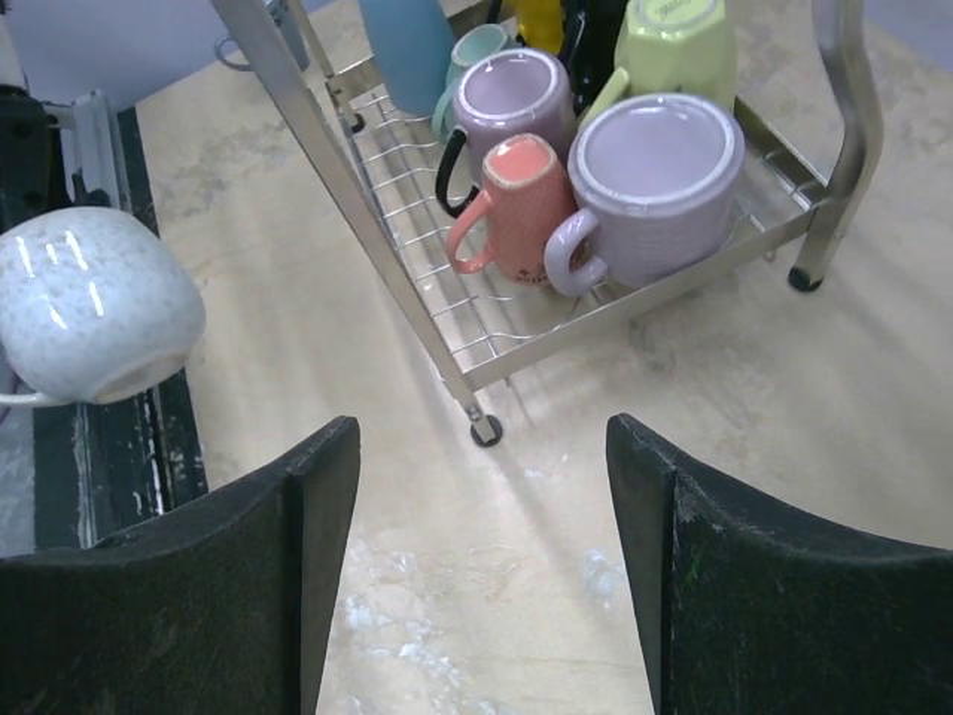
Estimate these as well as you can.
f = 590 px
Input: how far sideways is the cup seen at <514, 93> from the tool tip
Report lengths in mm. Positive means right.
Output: 21
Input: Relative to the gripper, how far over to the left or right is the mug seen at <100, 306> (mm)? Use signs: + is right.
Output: -187
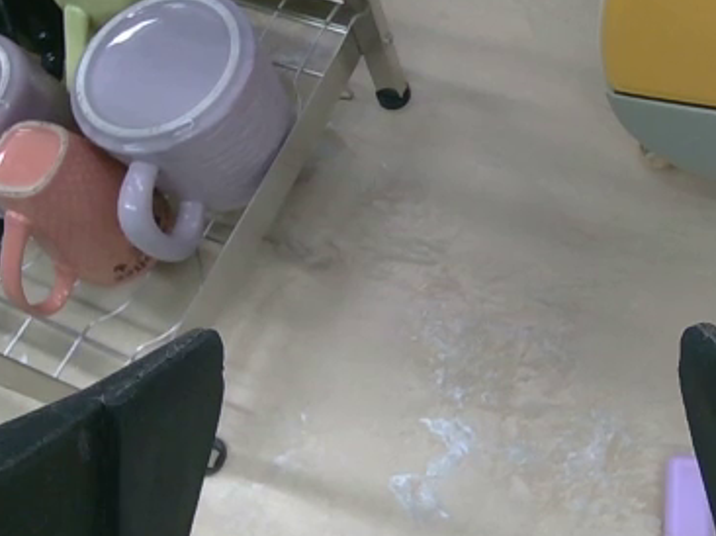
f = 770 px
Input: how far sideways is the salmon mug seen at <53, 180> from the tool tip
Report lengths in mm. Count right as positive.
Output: -195
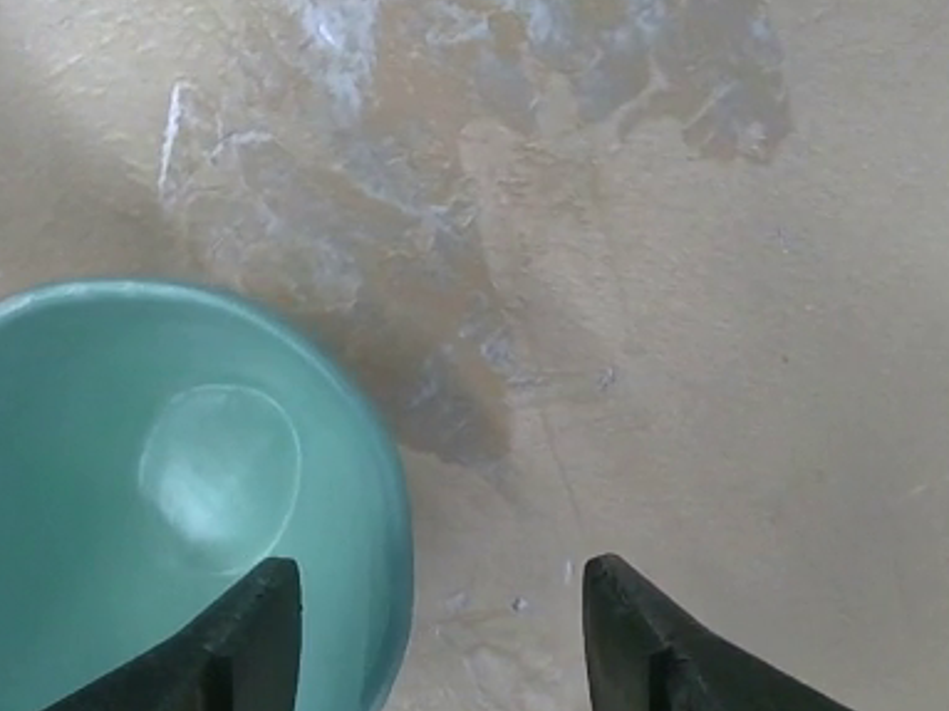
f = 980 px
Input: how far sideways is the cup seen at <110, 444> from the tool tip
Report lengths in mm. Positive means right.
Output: -66
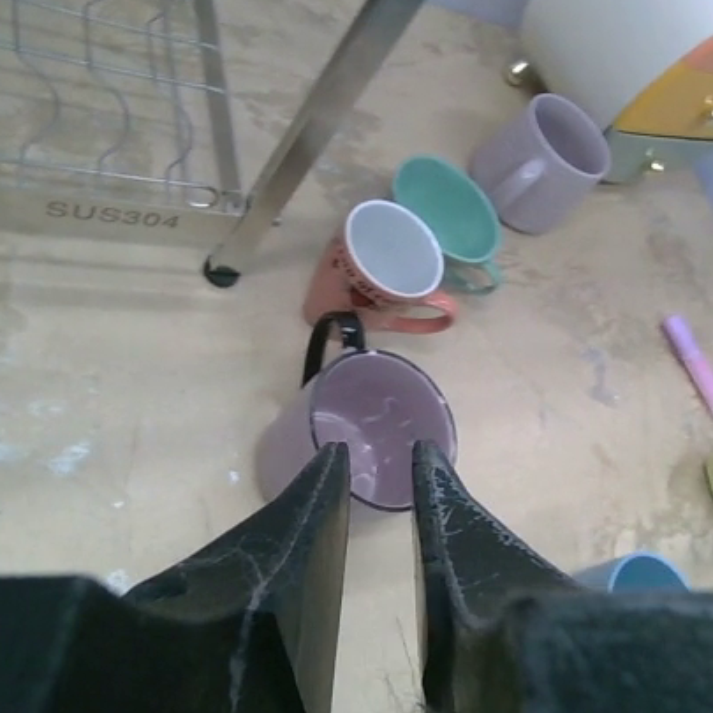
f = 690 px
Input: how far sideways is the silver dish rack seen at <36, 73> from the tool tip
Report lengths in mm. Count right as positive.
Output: -237
